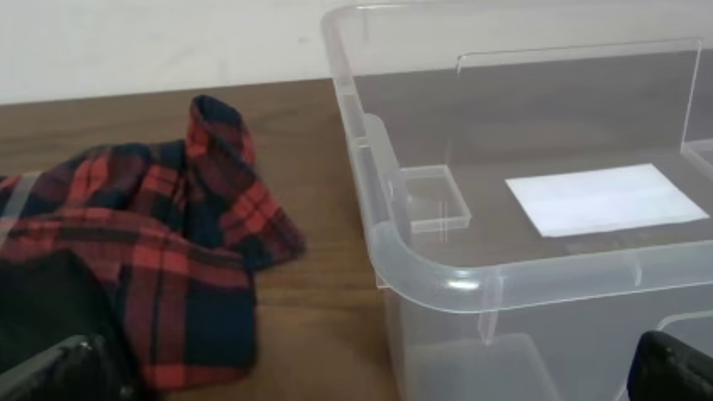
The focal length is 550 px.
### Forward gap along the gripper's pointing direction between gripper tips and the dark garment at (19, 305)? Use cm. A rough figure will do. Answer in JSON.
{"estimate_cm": 13}

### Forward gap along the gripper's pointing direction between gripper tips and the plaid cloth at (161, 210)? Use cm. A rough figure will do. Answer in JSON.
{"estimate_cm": 22}

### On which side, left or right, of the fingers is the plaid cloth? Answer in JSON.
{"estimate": "left"}

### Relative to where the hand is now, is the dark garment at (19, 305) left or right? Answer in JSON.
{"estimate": "left"}

